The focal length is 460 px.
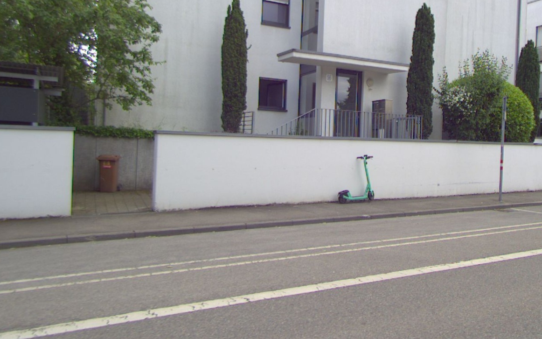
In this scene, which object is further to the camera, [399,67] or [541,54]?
[541,54]

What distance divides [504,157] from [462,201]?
4.08 m

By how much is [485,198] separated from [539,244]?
5.89 meters

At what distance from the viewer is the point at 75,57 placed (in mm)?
11804

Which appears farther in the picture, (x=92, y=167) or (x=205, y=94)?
(x=205, y=94)

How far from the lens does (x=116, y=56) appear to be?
12317 millimetres

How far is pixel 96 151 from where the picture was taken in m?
12.6

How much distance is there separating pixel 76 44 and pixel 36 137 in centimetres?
406

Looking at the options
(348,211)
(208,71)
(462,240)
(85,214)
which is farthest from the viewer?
(208,71)

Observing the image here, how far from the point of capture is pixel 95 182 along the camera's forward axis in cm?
1262

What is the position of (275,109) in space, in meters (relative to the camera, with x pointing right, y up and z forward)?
(0.19, 2.03, 16.33)

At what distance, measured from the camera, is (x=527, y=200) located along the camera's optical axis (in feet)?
42.0

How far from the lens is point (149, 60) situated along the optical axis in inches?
517

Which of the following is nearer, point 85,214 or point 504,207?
point 85,214

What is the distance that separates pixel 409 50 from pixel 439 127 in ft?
16.7

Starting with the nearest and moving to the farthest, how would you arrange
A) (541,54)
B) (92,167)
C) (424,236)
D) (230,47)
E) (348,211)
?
(424,236)
(348,211)
(92,167)
(230,47)
(541,54)

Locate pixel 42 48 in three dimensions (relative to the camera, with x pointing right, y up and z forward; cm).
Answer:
(-565, 290, 1212)

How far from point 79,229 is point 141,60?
788 centimetres

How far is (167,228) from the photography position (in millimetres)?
8420

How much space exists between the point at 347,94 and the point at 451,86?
15.4 ft

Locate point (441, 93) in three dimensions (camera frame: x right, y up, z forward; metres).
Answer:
(5.78, 2.48, 14.91)

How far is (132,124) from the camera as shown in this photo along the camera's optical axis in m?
14.7

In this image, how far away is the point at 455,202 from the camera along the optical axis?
11809mm
